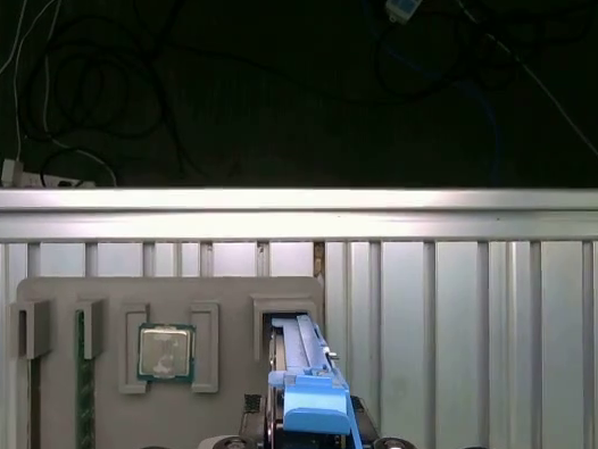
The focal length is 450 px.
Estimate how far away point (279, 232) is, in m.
0.320
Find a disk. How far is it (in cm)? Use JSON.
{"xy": [312, 417], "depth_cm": 12.2}
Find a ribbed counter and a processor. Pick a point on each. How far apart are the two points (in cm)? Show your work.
Ribbed counter: at (482, 325), depth ≈ 32.6 cm
Processor: at (165, 354), depth ≈ 29.4 cm
Offset in the image plane ≈ 22.3 cm
Depth offset = 32.6 - 29.4 = 3.2 cm
Distance = √(offset in the image plane² + depth offset²) = √(22.3² + 3.2²) = 22.5 cm
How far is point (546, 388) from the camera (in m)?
0.328
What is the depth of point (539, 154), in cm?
118.9
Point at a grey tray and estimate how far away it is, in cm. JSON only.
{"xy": [222, 296], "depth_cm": 30.8}
